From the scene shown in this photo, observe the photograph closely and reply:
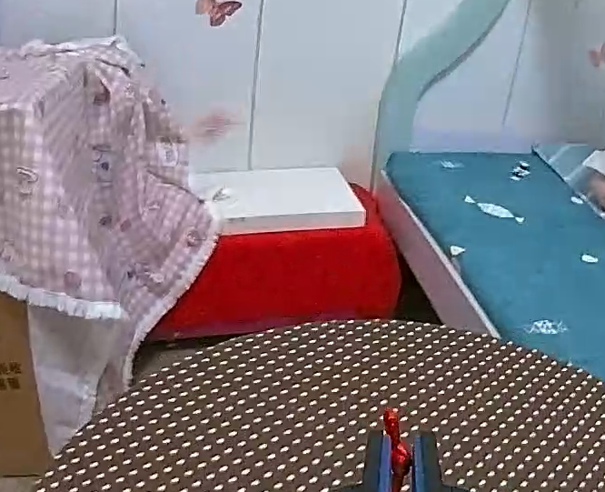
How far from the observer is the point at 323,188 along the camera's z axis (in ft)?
5.10

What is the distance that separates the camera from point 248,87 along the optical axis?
5.040ft

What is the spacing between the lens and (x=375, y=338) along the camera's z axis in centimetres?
51.4

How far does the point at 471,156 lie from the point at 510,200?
28.3cm

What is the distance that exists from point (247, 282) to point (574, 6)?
131.1cm

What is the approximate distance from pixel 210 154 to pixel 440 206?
67.9 cm

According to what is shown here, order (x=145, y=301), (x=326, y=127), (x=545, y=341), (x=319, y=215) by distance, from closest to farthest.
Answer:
1. (x=545, y=341)
2. (x=145, y=301)
3. (x=319, y=215)
4. (x=326, y=127)

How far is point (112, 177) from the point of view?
1201 millimetres

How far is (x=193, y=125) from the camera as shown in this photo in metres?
1.56

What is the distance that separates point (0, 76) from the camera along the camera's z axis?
0.92 m

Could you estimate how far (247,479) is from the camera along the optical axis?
37.3 cm

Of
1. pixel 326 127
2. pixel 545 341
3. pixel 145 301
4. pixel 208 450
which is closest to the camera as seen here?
pixel 208 450

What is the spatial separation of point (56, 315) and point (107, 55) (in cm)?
59.6

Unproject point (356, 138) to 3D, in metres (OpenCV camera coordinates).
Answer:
(0.157, -0.326, 1.668)

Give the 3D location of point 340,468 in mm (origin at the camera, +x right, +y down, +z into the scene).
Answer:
(24, 162, 384)

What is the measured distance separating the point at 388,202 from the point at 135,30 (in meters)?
0.87

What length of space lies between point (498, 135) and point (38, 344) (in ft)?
4.79

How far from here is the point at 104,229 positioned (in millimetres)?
1228

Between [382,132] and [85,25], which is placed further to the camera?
[382,132]

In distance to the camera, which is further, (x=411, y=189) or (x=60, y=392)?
(x=411, y=189)

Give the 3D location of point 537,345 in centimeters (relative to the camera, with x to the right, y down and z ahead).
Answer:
(42.5, 17.7, 94.0)

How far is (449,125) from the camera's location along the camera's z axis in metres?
1.68

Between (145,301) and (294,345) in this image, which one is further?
(145,301)
